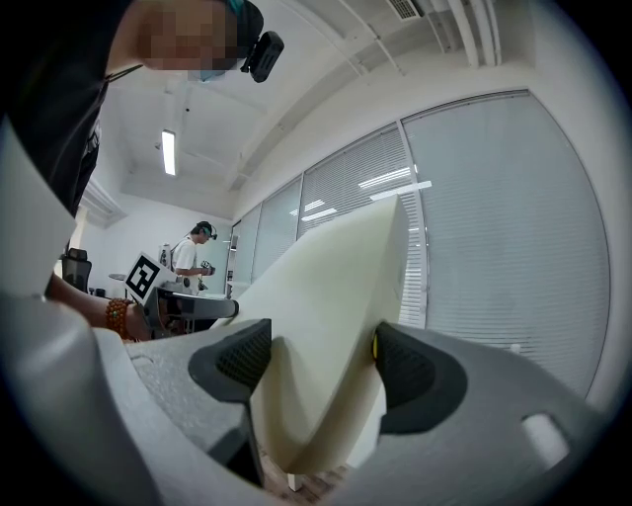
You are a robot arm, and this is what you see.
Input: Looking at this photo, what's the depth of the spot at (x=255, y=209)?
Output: 270 cm
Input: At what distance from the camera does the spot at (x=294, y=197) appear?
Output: 172 cm
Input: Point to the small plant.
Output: Not in the image
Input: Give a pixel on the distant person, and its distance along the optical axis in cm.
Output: (x=188, y=256), 127 cm
